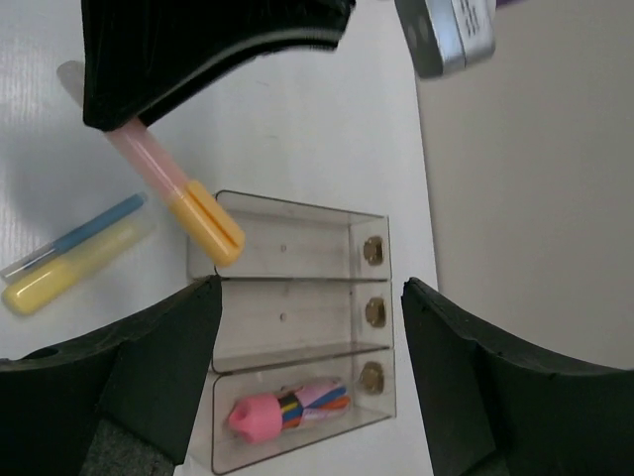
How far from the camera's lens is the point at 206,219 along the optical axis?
0.620 ft

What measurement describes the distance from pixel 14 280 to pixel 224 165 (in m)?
0.208

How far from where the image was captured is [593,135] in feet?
1.578

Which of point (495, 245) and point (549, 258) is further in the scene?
point (495, 245)

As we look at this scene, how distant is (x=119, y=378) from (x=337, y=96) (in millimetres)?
518

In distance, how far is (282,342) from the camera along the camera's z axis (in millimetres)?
434

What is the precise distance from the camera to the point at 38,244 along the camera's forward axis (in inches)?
11.66

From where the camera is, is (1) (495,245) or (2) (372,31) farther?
(2) (372,31)

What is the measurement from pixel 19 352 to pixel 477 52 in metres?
0.351

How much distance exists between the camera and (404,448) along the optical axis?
1.796ft

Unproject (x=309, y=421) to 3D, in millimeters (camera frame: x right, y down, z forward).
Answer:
(-17, 190, 393)

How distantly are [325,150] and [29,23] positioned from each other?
319mm

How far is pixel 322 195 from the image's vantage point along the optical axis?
1.645 feet

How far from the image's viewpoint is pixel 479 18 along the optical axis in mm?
152

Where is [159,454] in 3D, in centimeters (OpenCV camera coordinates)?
(-4.2, 5.5, 9.6)

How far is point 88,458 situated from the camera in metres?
0.071

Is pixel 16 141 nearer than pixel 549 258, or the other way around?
pixel 16 141
